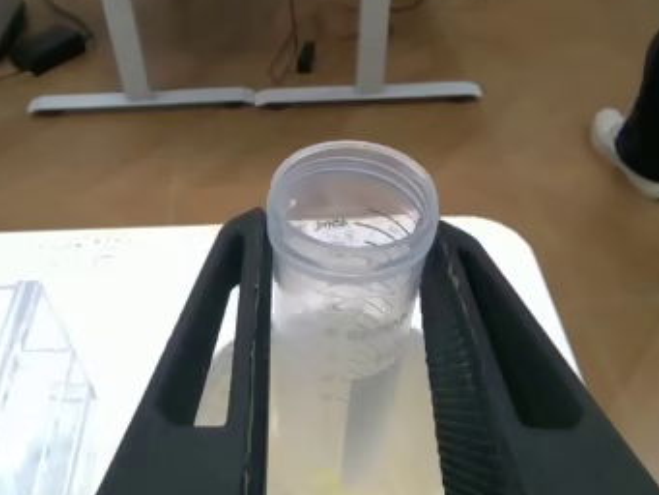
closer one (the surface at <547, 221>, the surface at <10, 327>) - The surface at <10, 327>.
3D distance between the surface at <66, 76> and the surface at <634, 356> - 1.57 metres.
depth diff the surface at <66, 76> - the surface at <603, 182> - 0.28 metres.
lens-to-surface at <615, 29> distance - 1.93 metres.
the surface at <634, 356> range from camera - 1.13 metres.
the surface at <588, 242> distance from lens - 1.32 metres.
